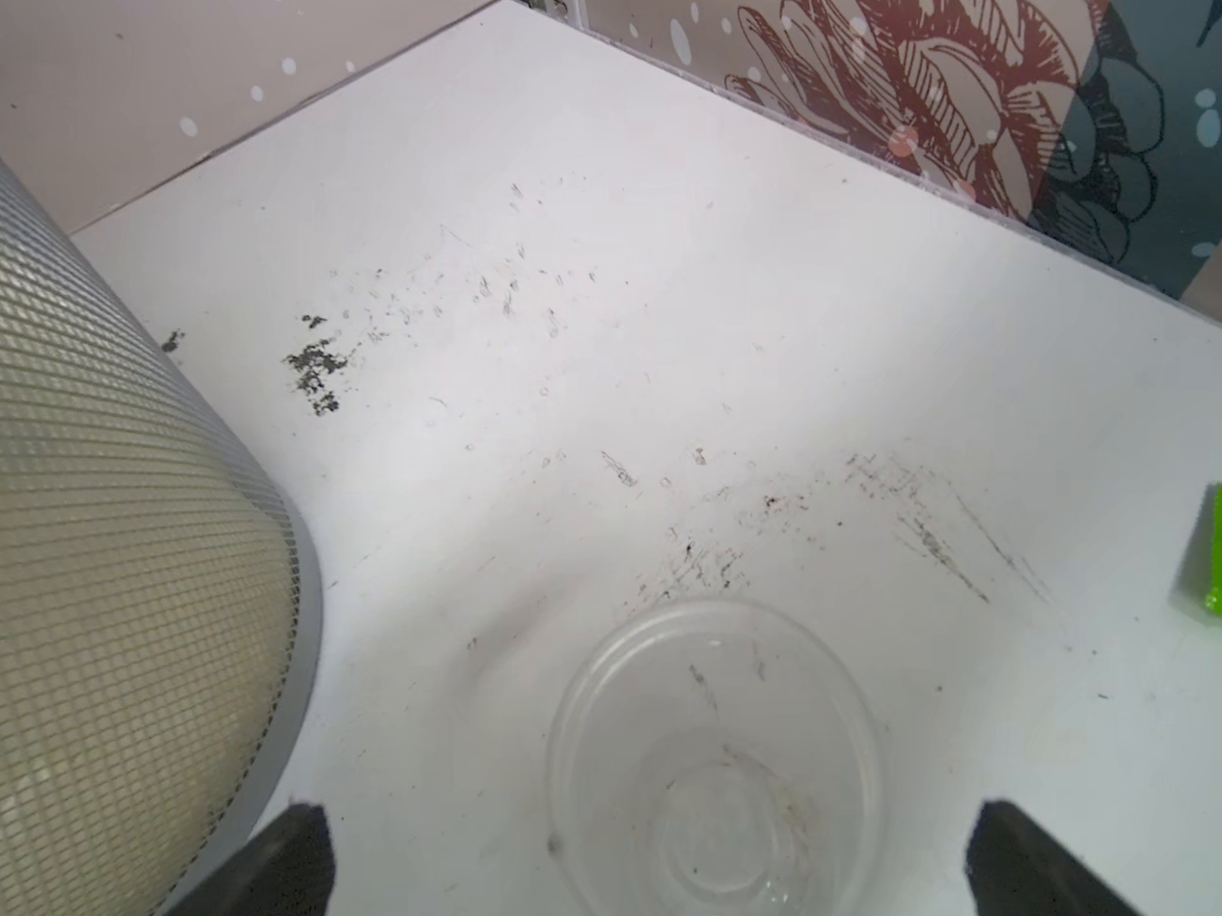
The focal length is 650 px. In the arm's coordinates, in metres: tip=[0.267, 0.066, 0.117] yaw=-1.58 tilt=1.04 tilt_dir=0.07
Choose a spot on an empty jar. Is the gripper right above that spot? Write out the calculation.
Empty jar: at (716, 777)
Where the gripper would land: (705, 876)
Offset right in the image ≈ 0.004 m
Offset up in the image ≈ 0.025 m
Image right, in the arm's axes = (cos(yaw), sin(yaw)) = (cos(-1.58), sin(-1.58)) = (-0.009, -1.000)
Image up, in the arm's axes = (-sin(yaw), cos(yaw)) = (1.000, -0.009)
Move = offset right * image right + offset up * image up = 0.004 * (-0.009, -1.000) + 0.025 * (1.000, -0.009) = (0.025, -0.004) m
Target = tip + move = (0.267, 0.066) + (0.025, -0.004) = (0.292, 0.062) m
Length of the move = sqrt(0.025^2 + (-0.004)^2) = 0.025 m
Lined up (within 0.02 m)? 0.025 >= 0.02, so no
